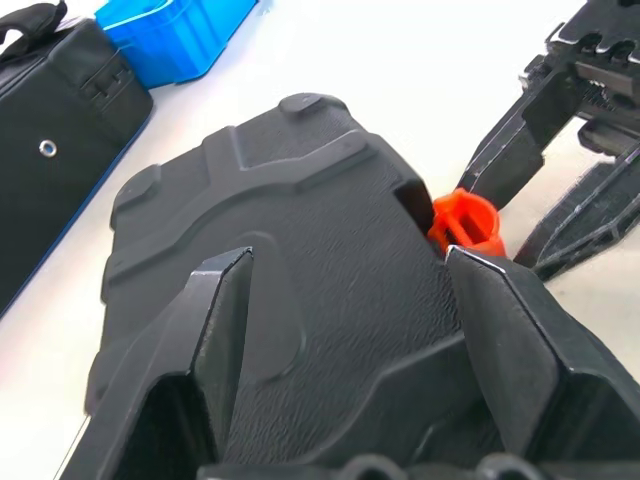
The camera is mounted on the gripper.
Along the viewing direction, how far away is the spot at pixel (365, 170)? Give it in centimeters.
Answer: approx. 17 cm
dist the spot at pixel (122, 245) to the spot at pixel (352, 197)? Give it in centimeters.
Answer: approx. 12 cm
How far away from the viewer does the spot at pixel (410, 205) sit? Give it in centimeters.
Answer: approx. 15 cm
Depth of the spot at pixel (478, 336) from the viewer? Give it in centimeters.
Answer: approx. 9 cm
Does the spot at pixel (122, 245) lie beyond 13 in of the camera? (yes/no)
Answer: no
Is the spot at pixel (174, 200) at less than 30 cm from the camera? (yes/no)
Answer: yes
